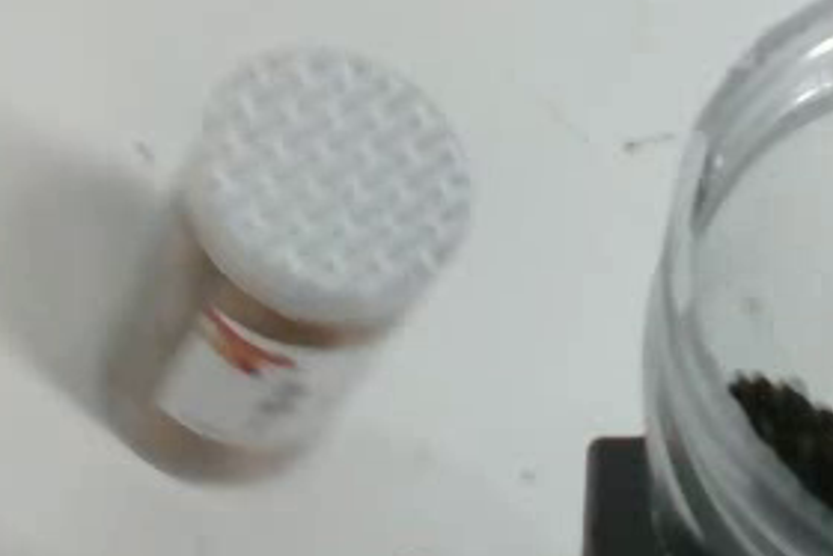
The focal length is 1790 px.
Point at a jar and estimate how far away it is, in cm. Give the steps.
Position in the image: (322, 209)
Edge pixels: (171, 226), (397, 317)
Apparent span = √((397 - 171)² + (317 - 226)²) = 244 px
True span ≈ 5.6 cm
Depth = focal length × true span / apparent span = 1790 × 5.6 / 244 = 41.1 cm
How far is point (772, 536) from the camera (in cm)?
15.4
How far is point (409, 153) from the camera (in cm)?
41.4
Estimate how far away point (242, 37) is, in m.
0.549
